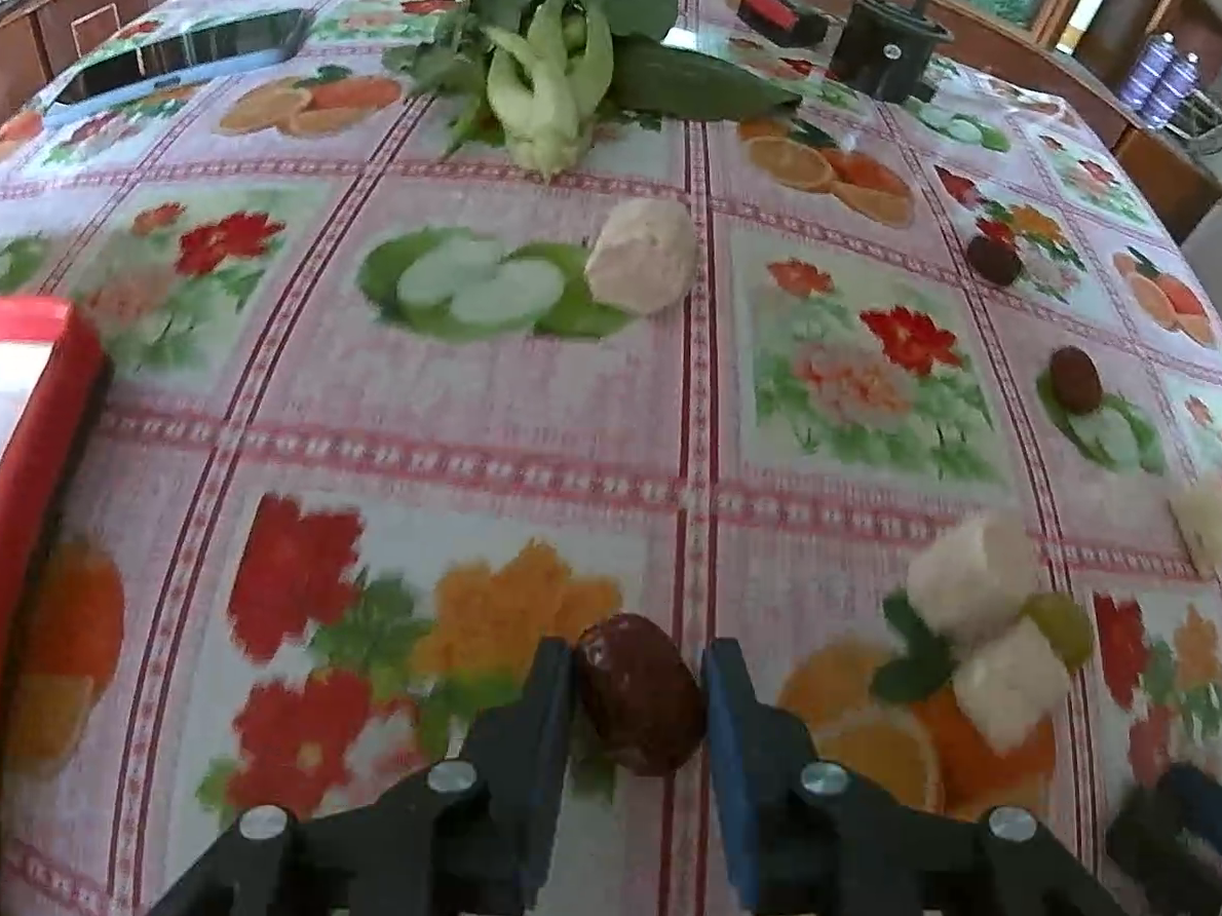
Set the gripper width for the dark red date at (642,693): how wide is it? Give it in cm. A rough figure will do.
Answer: Approx. 2 centimetres
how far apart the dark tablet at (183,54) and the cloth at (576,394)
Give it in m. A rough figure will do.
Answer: Approx. 0.34 metres
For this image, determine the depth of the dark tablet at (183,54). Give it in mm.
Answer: Approx. 225 millimetres
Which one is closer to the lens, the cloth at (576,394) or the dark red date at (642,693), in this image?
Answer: The dark red date
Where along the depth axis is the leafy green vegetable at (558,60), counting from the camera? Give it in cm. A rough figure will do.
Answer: Approx. 20 centimetres
